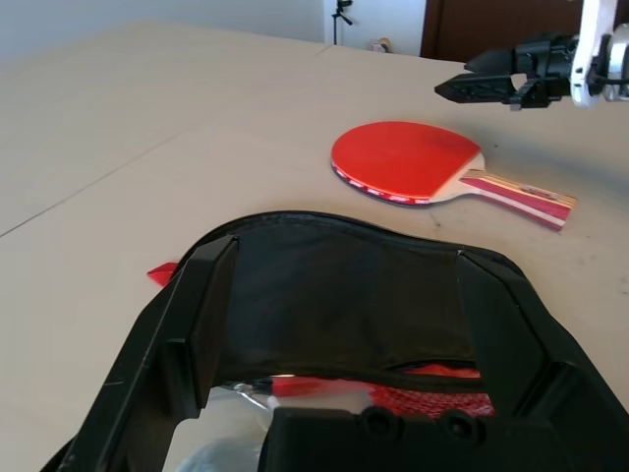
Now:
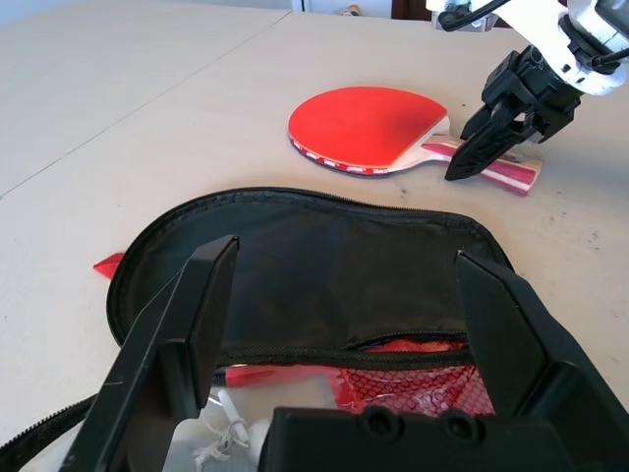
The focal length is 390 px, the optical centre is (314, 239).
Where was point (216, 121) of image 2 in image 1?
[262, 145]
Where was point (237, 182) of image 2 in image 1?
[281, 204]
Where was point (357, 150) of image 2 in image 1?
[398, 181]
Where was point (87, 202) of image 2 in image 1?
[142, 213]
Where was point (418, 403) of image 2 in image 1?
hidden
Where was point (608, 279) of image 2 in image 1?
out of view
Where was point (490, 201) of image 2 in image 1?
[522, 239]
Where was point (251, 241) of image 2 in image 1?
[294, 261]
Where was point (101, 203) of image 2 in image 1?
[155, 214]
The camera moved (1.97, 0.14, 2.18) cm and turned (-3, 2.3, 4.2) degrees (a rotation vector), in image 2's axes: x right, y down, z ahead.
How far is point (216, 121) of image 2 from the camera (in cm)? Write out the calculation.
Match in image 1: (262, 145)
Lens distortion: small
Without the rotation = (262, 145) rotated by (3, -2.3, -4.2) degrees = (237, 127)
Parallax in x = 237 − 216 = 21 px
Pixels from centre = 237 − 314 = -77 px
Depth = (focal length × move right − pixels from centre × move ahead) / parallax = (390 × 1.97 − (-77) × 2.18) / 21 = (768.3 − (-167.86)) / 21 = 936.16 / 21 = 44.6 cm
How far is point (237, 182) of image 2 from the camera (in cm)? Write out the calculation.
Match in image 1: (281, 204)
Lens distortion: small
Without the rotation = (281, 204) rotated by (3, -2.3, -4.2) degrees = (262, 186)
Parallax in x = 262 − 237 = 25 px
Pixels from centre = 262 − 314 = -52 px
Depth = (focal length × move right − pixels from centre × move ahead) / parallax = (390 × 1.97 − (-52) × 2.18) / 25 = (768.3 − (-113.36)) / 25 = 881.66 / 25 = 35.3 cm
